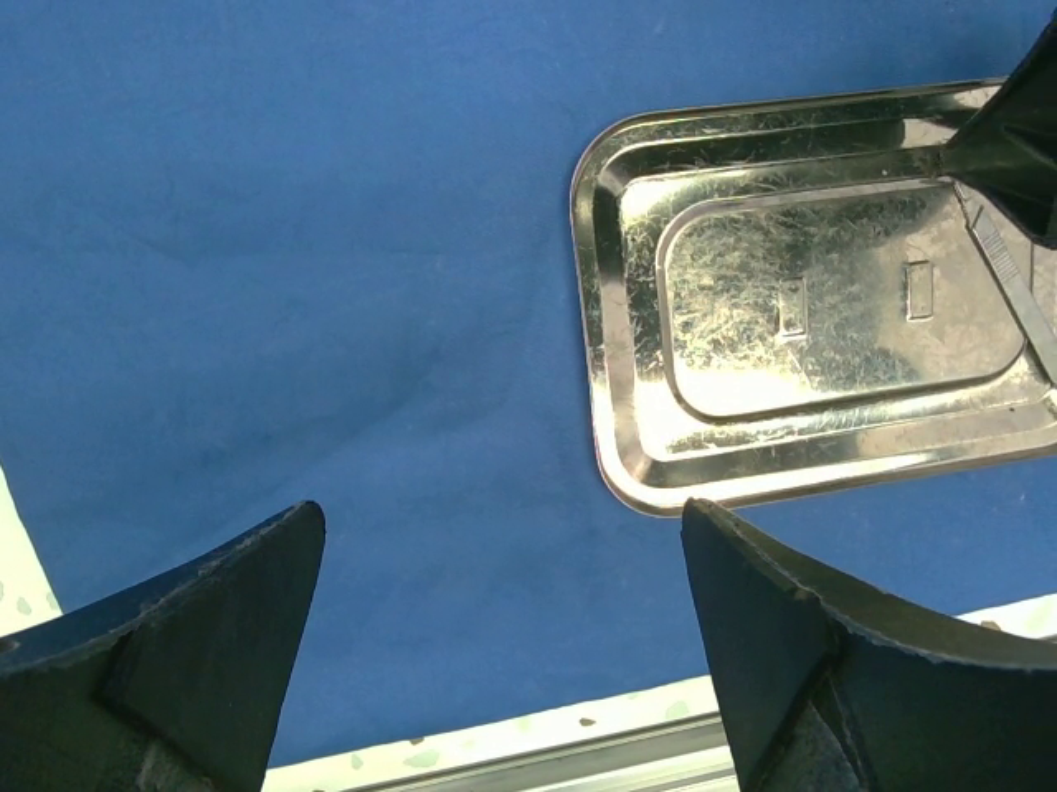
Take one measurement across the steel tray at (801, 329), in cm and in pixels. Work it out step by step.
Real size ≈ 16.6 cm
Opposite edges: (785, 103), (834, 487)
Size in pixels = √((834 - 785)² + (487 - 103)²) = 387 px
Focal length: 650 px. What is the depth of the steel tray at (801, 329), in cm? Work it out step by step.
Distance = focal length × real size / size in pixels = 650 × 16.6 / 387 = 27.9 cm
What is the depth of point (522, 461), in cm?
27.5
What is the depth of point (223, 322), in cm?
24.9
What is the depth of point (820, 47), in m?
0.254
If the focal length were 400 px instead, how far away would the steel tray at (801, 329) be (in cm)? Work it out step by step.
Distance = focal length × real size / size in pixels = 400 × 16.6 / 387 = 17.2 cm
